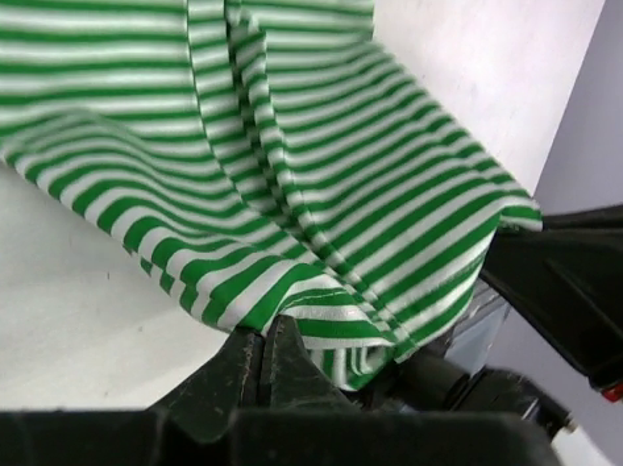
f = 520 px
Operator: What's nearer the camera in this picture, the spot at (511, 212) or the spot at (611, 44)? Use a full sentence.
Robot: For the spot at (511, 212) versus the spot at (611, 44), closer to the camera is the spot at (511, 212).
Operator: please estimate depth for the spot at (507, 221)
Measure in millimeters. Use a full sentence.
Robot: The distance from the camera to the spot at (507, 221) is 211 millimetres.
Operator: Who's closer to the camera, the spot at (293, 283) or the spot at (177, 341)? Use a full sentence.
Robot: Of the spot at (293, 283) and the spot at (177, 341), the camera is closer to the spot at (293, 283).
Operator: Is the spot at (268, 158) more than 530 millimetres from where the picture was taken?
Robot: no
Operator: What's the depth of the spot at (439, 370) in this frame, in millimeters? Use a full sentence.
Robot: Measured from the camera, the spot at (439, 370) is 479 millimetres away.
